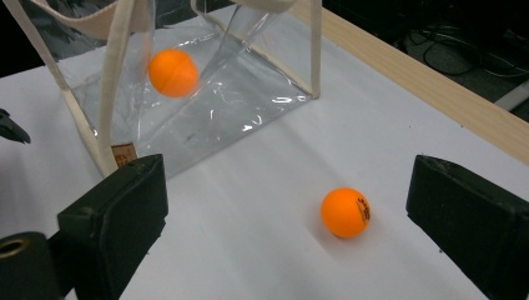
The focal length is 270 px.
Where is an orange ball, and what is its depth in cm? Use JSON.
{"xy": [174, 71], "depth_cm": 21.4}
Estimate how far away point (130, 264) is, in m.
0.066
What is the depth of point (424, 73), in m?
0.401
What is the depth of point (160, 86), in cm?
22.0
